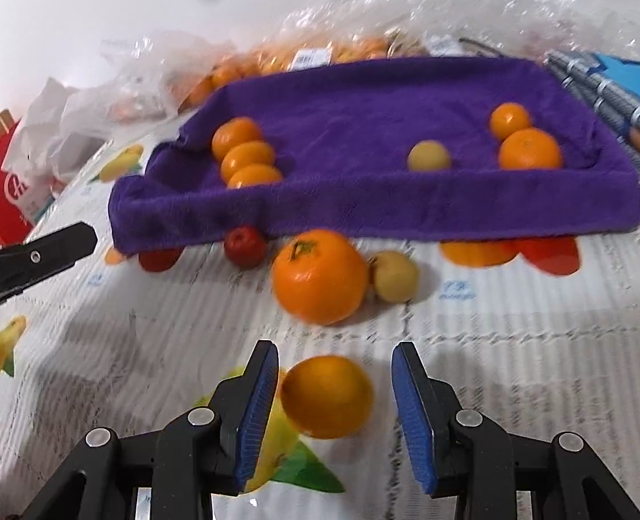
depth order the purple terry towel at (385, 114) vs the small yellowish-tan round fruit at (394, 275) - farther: The purple terry towel
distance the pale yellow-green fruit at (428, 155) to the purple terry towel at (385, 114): 11 cm
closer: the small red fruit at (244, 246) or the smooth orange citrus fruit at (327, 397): The smooth orange citrus fruit
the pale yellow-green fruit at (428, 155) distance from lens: 19 cm
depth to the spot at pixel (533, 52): 29 cm
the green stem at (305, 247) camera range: 15 cm
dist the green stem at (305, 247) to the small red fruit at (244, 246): 5 cm
